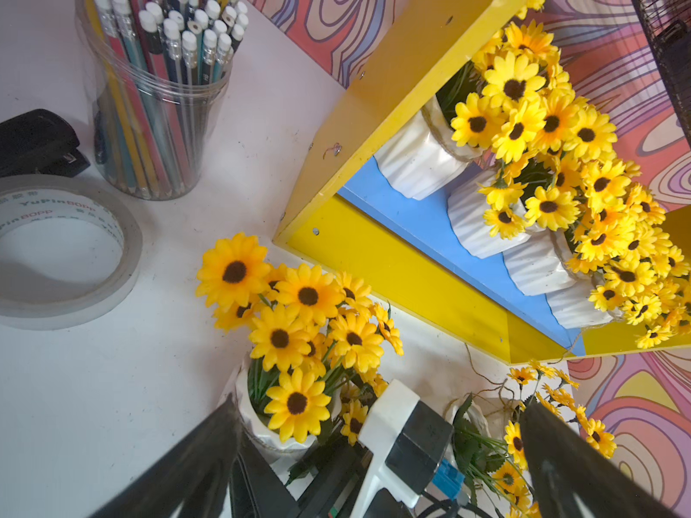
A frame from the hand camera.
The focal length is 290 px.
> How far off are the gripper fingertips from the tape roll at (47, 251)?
11.8 inches
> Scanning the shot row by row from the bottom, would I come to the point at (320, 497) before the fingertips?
yes
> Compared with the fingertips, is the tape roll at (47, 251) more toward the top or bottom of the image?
top
